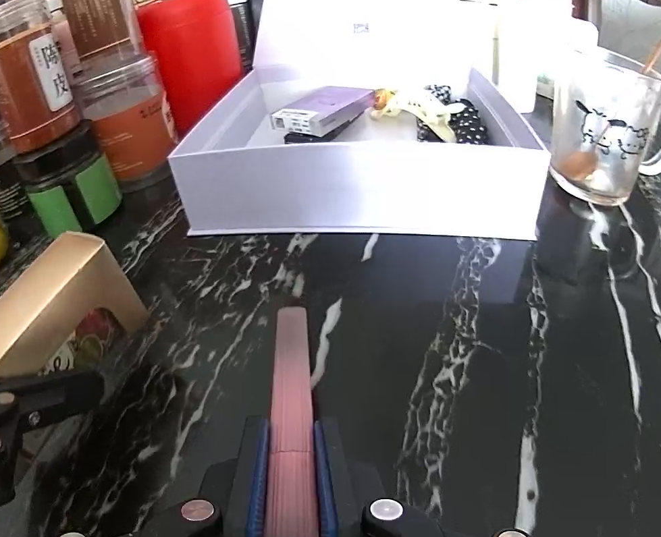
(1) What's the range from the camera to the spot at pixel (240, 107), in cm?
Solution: I'd estimate 34.2 centimeters.
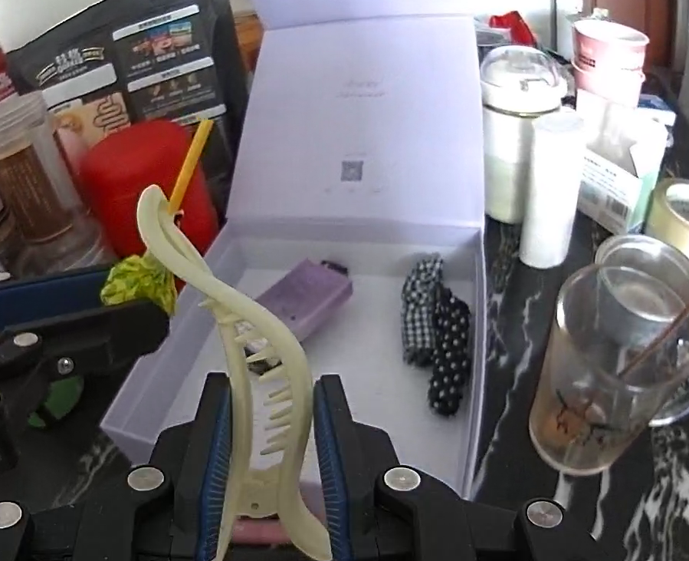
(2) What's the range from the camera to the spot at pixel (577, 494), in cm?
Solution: I'd estimate 24.7 centimeters.
